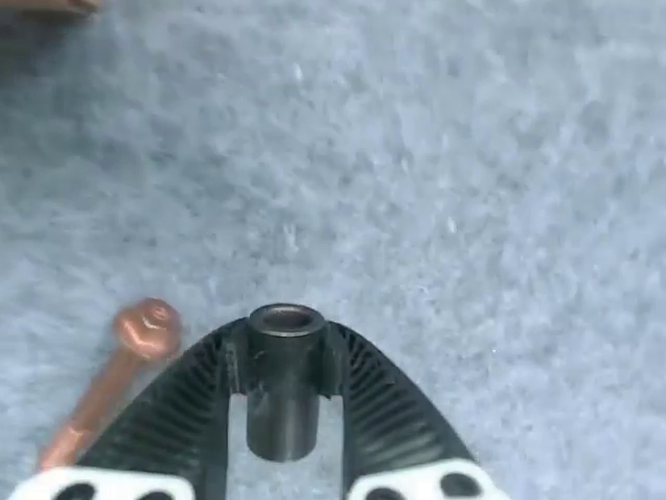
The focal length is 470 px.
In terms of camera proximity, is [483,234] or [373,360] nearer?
[373,360]

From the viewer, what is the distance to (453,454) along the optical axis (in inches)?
3.24

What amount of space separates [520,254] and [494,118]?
0.134 feet

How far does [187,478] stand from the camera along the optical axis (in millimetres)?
77

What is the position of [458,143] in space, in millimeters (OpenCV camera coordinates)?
(34, -31, 135)

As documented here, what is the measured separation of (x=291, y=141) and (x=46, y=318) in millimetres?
93

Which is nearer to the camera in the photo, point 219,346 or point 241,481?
point 219,346

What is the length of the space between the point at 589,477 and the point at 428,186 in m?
0.112

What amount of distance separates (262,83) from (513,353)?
11.1 centimetres

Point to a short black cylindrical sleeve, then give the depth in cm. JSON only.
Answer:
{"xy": [283, 400], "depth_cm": 11.6}

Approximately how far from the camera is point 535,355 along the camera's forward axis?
148 millimetres

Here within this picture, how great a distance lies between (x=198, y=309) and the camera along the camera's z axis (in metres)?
0.143

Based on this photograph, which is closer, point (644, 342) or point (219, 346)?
point (219, 346)

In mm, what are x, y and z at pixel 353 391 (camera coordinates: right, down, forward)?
(3, 30, 100)

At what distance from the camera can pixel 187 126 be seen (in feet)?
0.436

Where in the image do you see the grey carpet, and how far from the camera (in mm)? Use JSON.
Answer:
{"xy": [468, 188], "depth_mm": 137}

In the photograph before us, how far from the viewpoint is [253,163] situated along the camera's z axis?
0.135 metres

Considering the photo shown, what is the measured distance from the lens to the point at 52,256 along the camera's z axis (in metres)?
0.141

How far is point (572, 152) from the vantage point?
0.135 m
